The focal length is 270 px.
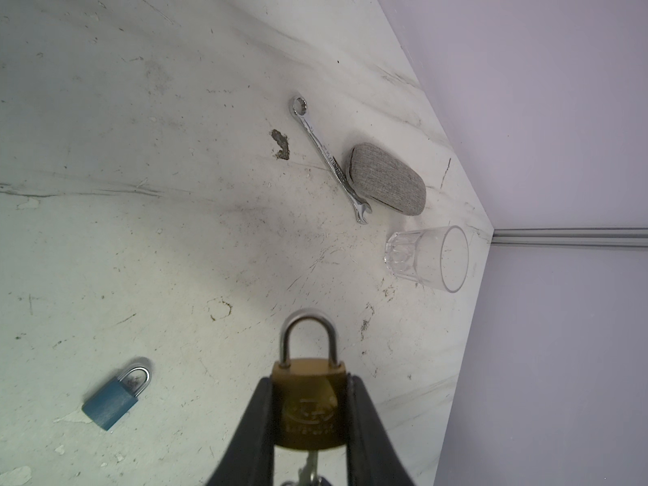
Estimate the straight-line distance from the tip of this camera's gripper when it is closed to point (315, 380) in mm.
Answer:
11

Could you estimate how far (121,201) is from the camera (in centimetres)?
20.0

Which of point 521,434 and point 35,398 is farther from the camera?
point 521,434

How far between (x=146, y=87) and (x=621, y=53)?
544 millimetres

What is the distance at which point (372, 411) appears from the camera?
0.077m

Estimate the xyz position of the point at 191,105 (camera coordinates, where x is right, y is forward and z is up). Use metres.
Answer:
(-0.115, 0.231, 0.111)

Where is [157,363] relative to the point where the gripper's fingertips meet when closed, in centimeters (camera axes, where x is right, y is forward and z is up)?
(-13.2, 12.5, -4.3)

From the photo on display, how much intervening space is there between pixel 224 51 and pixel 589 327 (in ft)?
2.481

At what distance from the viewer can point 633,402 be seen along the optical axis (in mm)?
484

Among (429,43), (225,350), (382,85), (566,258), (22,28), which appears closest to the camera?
(22,28)

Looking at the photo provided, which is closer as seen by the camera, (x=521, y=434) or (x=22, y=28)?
(x=22, y=28)

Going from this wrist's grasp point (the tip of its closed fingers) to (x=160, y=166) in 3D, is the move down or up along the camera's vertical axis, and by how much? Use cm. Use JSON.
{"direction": "up", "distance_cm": 10.8}

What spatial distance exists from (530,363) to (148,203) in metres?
0.728

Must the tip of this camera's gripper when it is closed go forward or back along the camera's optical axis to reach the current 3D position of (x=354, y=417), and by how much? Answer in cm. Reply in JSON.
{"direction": "back", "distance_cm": 2.1}

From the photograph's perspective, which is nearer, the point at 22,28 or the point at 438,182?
the point at 22,28

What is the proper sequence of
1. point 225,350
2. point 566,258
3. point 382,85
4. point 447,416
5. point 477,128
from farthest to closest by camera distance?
point 566,258 > point 447,416 > point 477,128 > point 382,85 > point 225,350

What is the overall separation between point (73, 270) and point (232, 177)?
137 millimetres

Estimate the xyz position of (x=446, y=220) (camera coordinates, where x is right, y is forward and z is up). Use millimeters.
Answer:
(238, 546, 42)

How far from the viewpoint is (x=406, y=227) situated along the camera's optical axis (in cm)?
45.2

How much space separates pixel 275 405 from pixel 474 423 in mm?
685

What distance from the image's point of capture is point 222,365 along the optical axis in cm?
25.7

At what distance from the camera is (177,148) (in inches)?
8.83

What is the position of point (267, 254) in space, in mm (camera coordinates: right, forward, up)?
(-60, 285, -11)

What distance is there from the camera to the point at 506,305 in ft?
2.182

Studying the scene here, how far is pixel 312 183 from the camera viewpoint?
1.057 ft

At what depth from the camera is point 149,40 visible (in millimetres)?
209

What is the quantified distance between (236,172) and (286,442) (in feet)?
0.769
